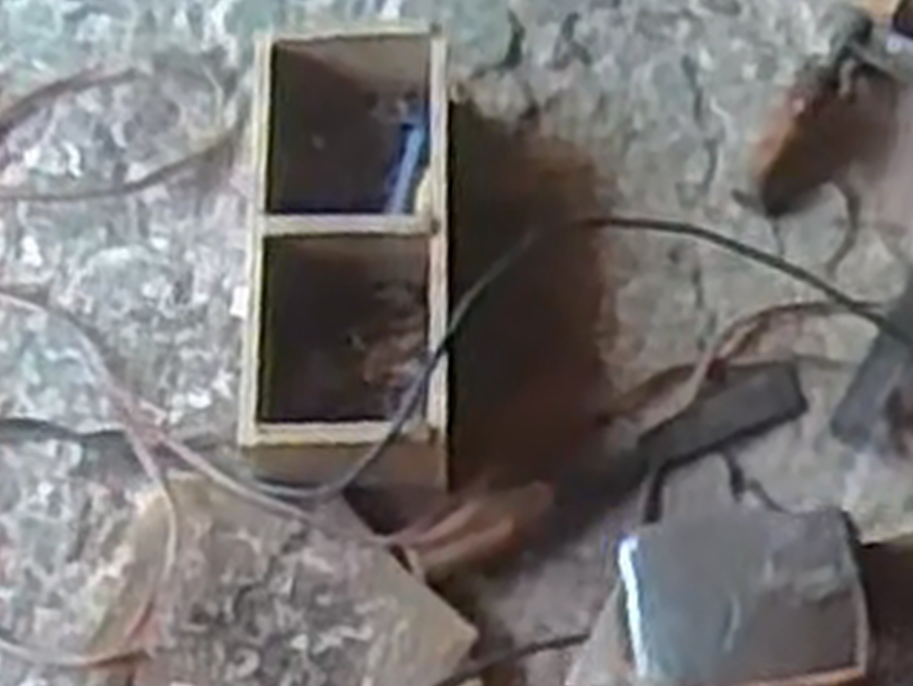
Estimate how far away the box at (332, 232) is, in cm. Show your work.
Edge pixels: (375, 28), (375, 489)
True size ≈ 29.9 cm
Size in pixels = 489 − 28 = 461 px
Focal length ≈ 2020 px
Distance from the camera = focal length × true size / size in pixels = 2020 × 29.9 / 461 = 131.0 cm
